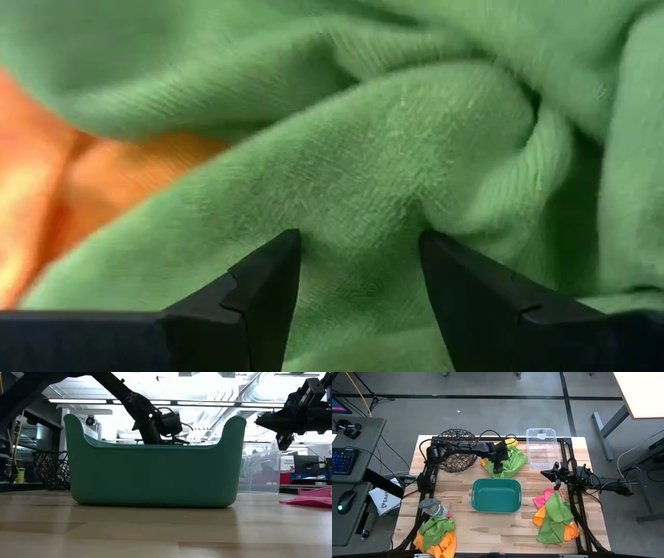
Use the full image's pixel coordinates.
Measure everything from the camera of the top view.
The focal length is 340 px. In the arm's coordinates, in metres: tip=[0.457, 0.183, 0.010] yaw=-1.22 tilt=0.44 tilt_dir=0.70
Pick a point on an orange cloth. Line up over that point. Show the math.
Orange cloth: at (43, 206)
Going straight down, the gripper lands at: (365, 247)
Offset right in the image ≈ -0.111 m
Offset up in the image ≈ 0.013 m
Image right, in the arm's axes = (cos(yaw), sin(yaw)) = (cos(-1.22), sin(-1.22)) = (0.344, -0.939)
Image up, in the arm's axes = (-sin(yaw), cos(yaw)) = (0.939, 0.344)
Move = offset right × image right + offset up × image up = -0.111 × (0.344, -0.939) + 0.013 × (0.939, 0.344) = (-0.026, 0.109) m
New position = tip + move = (0.457, 0.183) + (-0.026, 0.109) = (0.431, 0.292) m
Length of the move = √((-0.026)² + 0.109²) = 0.112 m
Lined up before moving (within 0.02 m)? 0.112 ≥ 0.02, so no
